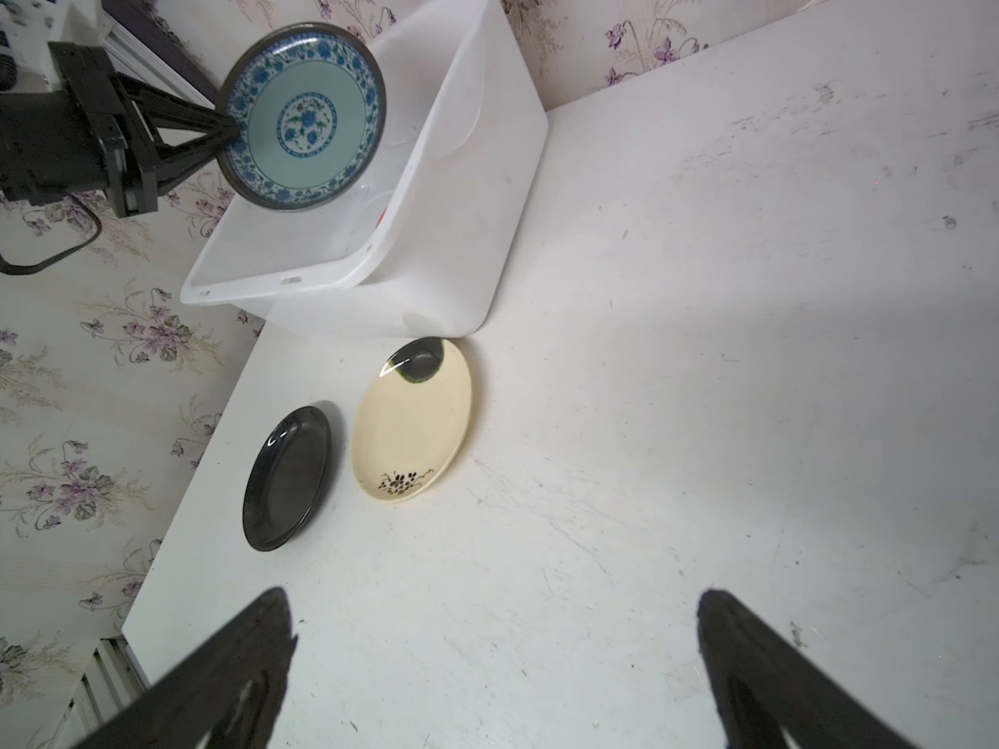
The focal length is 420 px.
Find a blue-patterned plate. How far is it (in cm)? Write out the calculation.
Location: (301, 92)
Edge pixels: (231, 116), (384, 116)
Size in pixels = 384 - 231 = 153 px
Real size: about 13.1 cm
Distance from the camera = focal length * real size / size in pixels = 420 * 13.1 / 153 = 36.0 cm
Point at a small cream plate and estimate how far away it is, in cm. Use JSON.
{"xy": [414, 409], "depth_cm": 40.7}
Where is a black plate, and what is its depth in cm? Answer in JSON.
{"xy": [289, 477], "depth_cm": 48.0}
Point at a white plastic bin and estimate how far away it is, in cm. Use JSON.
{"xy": [326, 269], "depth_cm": 29.9}
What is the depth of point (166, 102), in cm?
31.4
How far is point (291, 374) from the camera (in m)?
0.59
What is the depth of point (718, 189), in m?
0.32
